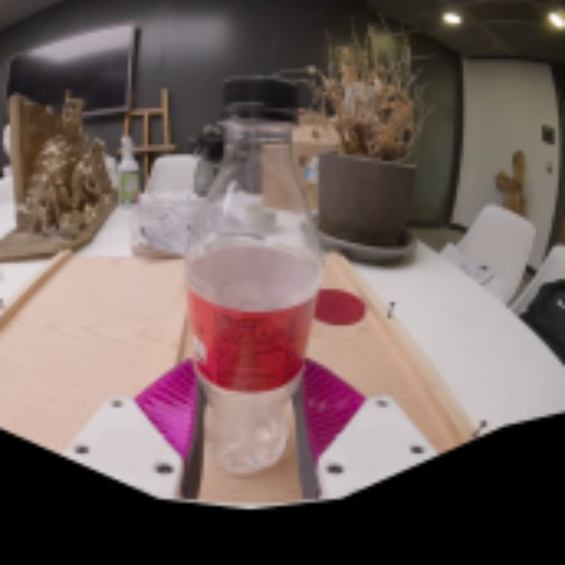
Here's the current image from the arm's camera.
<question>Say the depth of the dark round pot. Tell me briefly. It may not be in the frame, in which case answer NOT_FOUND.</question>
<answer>Somewhere near 51 cm.</answer>
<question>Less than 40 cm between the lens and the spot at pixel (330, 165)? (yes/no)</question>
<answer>no</answer>
